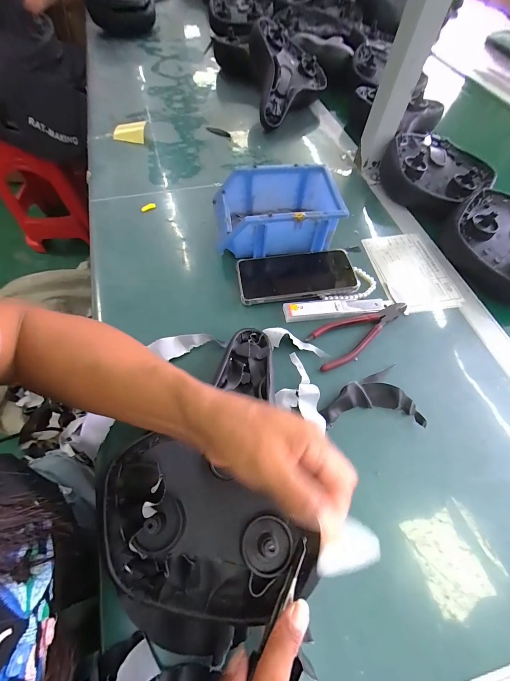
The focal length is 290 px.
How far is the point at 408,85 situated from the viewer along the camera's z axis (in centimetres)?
45.6

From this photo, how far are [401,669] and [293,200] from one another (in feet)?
1.857

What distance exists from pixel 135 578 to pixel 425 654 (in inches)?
9.68

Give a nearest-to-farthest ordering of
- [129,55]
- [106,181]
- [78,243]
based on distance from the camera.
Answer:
1. [106,181]
2. [129,55]
3. [78,243]

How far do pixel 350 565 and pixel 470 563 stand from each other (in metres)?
0.203

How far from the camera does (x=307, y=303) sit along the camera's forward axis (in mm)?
389

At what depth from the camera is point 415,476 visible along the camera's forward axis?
0.991 feet

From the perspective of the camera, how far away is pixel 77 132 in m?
1.194

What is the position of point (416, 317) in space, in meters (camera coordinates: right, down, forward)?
(0.227, -0.032, 0.401)

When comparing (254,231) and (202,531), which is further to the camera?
(254,231)

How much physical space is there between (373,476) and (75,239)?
1.703 metres

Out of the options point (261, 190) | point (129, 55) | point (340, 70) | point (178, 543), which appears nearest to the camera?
point (178, 543)

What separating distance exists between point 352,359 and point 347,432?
0.091m

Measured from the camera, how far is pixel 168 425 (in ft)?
0.715

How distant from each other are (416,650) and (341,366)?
0.258 m

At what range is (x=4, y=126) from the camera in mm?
1007

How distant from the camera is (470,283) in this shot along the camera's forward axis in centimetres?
46.4

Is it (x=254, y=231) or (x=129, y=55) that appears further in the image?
(x=129, y=55)

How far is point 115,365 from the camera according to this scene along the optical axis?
22.5 cm

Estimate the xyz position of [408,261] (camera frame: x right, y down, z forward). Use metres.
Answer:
(0.245, -0.125, 0.457)

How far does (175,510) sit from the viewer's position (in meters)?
0.231

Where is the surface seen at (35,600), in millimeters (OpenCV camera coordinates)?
(-120, 143, 156)

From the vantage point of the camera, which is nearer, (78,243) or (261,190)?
(261,190)
